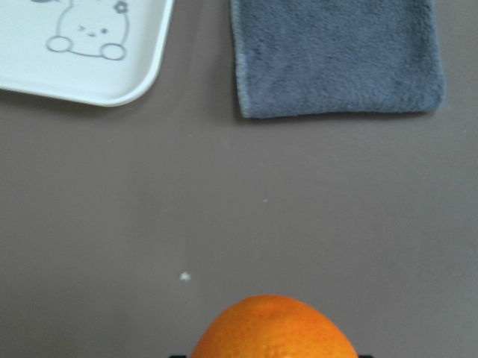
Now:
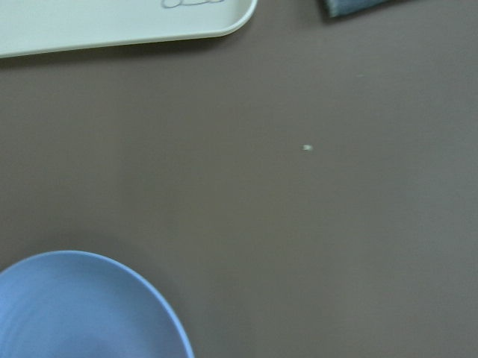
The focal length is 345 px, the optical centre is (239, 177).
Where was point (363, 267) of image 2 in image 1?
out of view
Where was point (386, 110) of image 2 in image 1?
[340, 254]
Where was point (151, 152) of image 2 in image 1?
[30, 239]
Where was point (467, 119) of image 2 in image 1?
[441, 292]
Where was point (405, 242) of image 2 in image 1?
out of view
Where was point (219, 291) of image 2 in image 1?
out of view
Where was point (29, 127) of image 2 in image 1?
out of view
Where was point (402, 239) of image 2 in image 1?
out of view
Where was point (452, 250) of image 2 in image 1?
out of view
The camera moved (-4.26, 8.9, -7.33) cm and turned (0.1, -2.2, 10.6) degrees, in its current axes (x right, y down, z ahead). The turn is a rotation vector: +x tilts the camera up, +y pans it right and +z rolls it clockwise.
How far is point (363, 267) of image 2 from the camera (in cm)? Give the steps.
Same point in image 1: out of view, so can't triangulate
Depth by eye: about 27.0 cm
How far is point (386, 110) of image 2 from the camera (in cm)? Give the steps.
Same point in image 1: (340, 254)
Lens distortion: small
Without the rotation = (340, 254) rotated by (-0.1, 2.2, -10.6) degrees = (367, 234)
Parallax in y = 234 - 110 = 124 px
Pixels from centre = 234 - 177 = 57 px
Depth = (focal length * move down - pixels from centre * move ahead) / parallax = (345 * 8.9 - 57 * (-7.33)) / 124 = (3070.5 - (-417.81)) / 124 = 3488.31 / 124 = 28.1 cm
